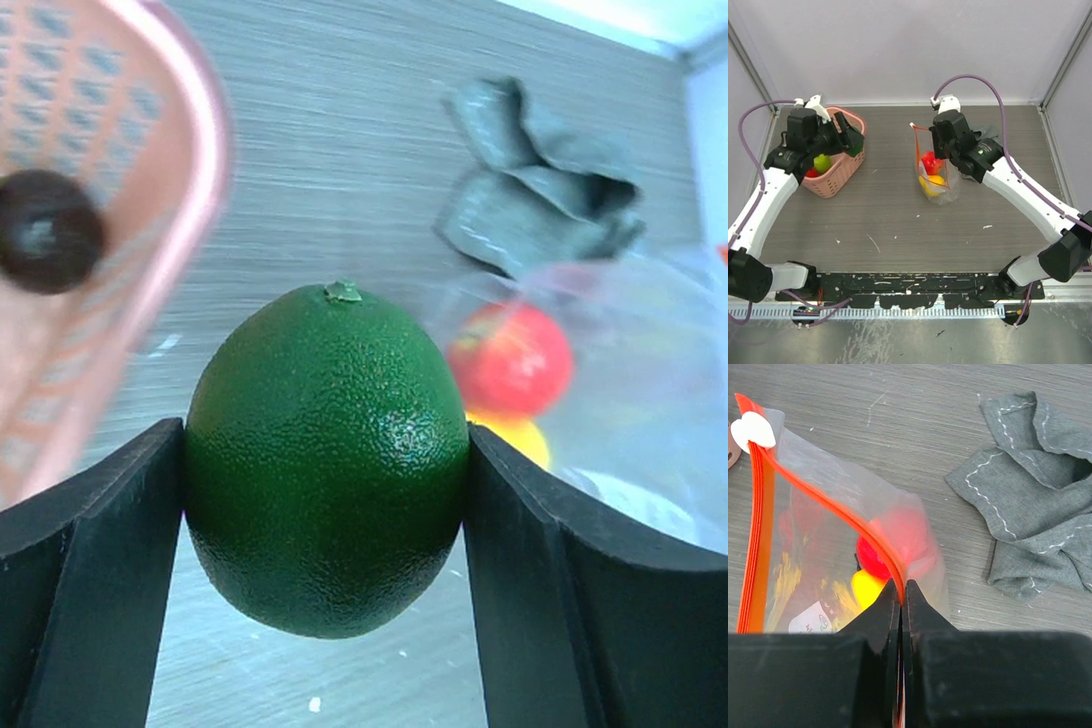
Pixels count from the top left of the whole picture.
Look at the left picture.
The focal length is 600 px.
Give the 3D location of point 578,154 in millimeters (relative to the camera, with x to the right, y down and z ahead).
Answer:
(200, -196, 565)

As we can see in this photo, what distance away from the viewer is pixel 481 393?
396 mm

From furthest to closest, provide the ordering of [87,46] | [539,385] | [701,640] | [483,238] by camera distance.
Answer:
[483,238]
[539,385]
[87,46]
[701,640]

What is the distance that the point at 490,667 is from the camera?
11.4cm

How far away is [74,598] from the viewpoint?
0.260 ft

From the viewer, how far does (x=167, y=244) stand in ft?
0.715

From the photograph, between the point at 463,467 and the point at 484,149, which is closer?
the point at 463,467

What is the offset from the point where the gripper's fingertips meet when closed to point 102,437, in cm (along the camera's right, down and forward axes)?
(-14.9, 2.8, 20.6)

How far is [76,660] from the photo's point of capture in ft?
0.263

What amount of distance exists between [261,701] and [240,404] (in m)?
0.356

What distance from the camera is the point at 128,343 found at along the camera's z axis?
0.211 meters

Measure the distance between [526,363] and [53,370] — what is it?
0.922 feet

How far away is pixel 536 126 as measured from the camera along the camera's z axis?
1.894ft

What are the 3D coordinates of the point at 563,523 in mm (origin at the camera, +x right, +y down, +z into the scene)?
(28, 23, 86)

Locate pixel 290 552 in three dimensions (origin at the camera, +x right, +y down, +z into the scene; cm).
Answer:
(-1.4, 3.5, 11.1)

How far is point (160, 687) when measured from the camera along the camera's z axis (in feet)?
1.175

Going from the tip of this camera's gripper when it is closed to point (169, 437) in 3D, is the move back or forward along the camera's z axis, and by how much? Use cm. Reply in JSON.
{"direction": "back", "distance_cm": 2.1}

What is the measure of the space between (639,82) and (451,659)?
0.665m

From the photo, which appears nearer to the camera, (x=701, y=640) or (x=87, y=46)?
(x=701, y=640)

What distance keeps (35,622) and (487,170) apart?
543 mm

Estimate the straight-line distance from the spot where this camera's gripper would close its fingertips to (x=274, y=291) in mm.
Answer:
292

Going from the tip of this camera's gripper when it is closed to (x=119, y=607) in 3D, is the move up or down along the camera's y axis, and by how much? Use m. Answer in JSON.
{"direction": "down", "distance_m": 0.024}

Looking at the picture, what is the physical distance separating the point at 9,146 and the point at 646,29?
729 mm

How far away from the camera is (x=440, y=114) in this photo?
1.756ft

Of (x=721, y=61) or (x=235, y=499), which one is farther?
(x=721, y=61)

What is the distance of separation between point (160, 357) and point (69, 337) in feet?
0.233

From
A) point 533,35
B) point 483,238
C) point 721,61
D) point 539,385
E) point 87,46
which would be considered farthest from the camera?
point 721,61
